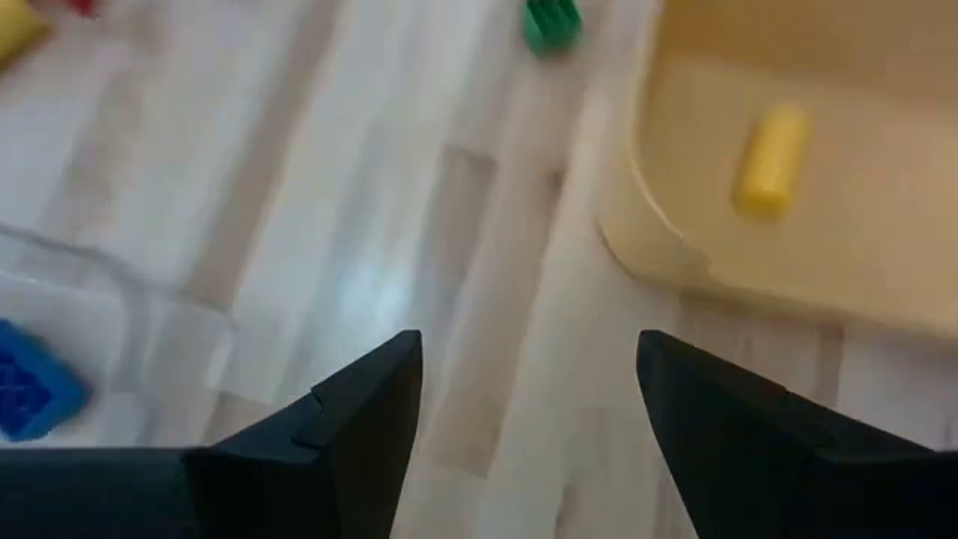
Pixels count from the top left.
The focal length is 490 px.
Input: Which side of the blue block seen at <45, 394>, right or left in the image, would need padding to protect it from a sideways knock against the green block seen at <547, 35>?
Output: right
Input: Is the blue block seen at <45, 394>'s pixel column index in the image lower than the yellow cylinder seen at <783, 129>'s?
Output: yes
Input: Which direction, left or right in the image, do you nudge the yellow cylinder seen at <783, 129> to move it farther from the green block seen at <547, 35>?
Output: right
Input: Should a planner that only sees the right half of the picture be able to grasp the yellow tray seen at <849, 57>?
Output: yes
Input: Between the yellow tray seen at <849, 57> and the image centre, which has the larger pixel x-coordinate, the centre or the object?
Output: the object
